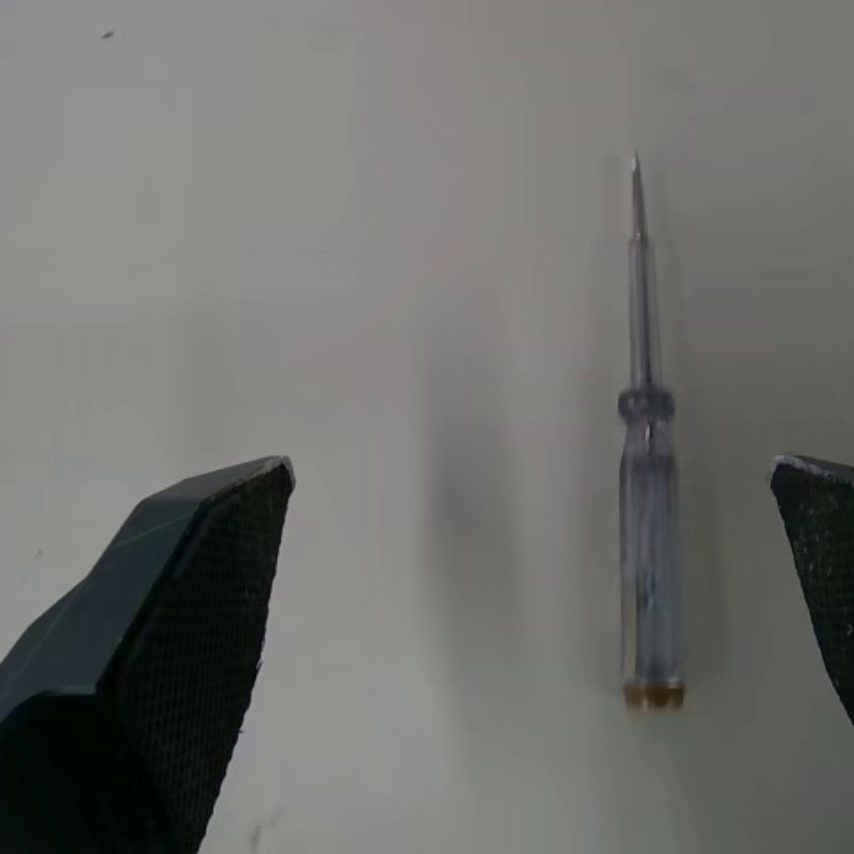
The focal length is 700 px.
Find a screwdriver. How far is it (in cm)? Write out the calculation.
Pixel: (648, 516)
Edge pixels: (639, 162), (653, 706)
Apparent size = sqrt((653 - 639)^2 + (706 - 162)^2) = 544 px
Real size ≈ 13.0 cm
Depth = focal length * real size / apparent size = 700 * 13.0 / 544 = 16.7 cm
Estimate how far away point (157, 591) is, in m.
0.06
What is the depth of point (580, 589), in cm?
15.7
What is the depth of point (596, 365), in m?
0.17
